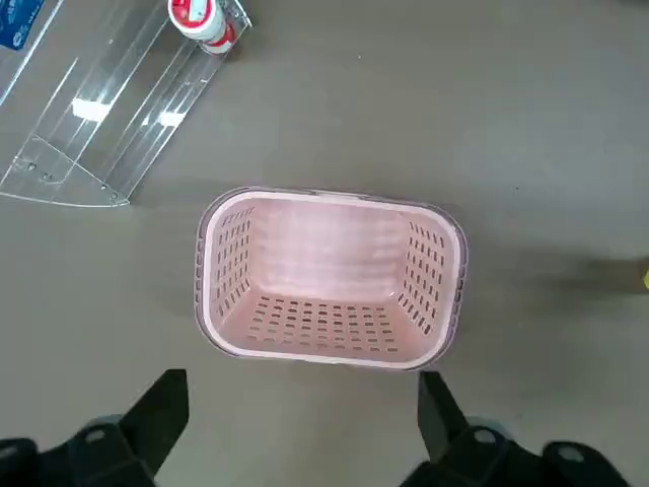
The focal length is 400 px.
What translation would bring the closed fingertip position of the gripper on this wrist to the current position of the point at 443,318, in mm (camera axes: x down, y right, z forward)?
(29, 143, 297)

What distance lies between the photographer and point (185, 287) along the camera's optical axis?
0.620 m

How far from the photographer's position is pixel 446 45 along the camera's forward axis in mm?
551

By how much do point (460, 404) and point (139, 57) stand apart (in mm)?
735

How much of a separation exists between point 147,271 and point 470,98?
55.1cm

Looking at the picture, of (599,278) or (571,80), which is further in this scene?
(599,278)

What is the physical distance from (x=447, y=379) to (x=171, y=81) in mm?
632

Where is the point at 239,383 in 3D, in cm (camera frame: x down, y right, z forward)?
(22.4, -14.4, 65.6)

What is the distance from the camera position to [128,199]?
0.588 metres

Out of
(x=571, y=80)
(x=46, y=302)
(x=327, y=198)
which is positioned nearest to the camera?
(x=327, y=198)

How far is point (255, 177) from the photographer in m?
0.586

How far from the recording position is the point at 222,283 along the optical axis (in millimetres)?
487

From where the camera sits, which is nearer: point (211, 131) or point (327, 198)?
point (327, 198)

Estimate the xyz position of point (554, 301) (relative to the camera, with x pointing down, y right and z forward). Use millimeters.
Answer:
(86, 371, 635)

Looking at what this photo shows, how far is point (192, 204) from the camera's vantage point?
1.944ft

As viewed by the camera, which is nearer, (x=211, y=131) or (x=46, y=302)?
(x=211, y=131)

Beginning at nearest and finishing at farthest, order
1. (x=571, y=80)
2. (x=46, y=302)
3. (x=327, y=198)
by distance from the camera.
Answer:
(x=327, y=198) < (x=571, y=80) < (x=46, y=302)

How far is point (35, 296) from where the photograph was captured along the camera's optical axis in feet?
2.024

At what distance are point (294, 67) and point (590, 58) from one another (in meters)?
0.423

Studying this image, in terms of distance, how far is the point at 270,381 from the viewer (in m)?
0.657

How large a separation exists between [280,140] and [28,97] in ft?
1.165

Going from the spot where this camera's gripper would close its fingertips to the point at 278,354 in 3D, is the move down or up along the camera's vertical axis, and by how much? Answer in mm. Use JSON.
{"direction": "down", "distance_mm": 74}

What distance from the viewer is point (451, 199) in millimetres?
598

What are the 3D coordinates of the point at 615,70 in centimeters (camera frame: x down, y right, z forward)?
(-25.7, 41.6, 56.2)

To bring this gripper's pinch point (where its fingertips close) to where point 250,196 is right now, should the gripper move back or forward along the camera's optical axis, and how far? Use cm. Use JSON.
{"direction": "forward", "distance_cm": 26.3}

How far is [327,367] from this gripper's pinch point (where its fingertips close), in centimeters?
51.8

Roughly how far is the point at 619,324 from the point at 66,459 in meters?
0.782
